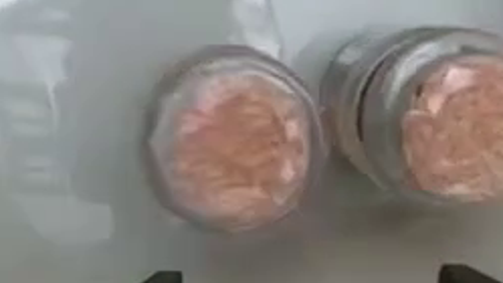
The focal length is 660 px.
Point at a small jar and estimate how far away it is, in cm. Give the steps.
Location: (433, 104)
Edges: (432, 29), (432, 203)
Size in pixels = 203 − 29 = 174 px
Real size ≈ 3.6 cm
Distance = focal length × real size ÷ size in pixels = 660 × 3.6 ÷ 174 = 13.7 cm
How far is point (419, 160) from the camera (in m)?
0.132
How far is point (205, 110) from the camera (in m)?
0.128
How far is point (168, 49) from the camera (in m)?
0.181
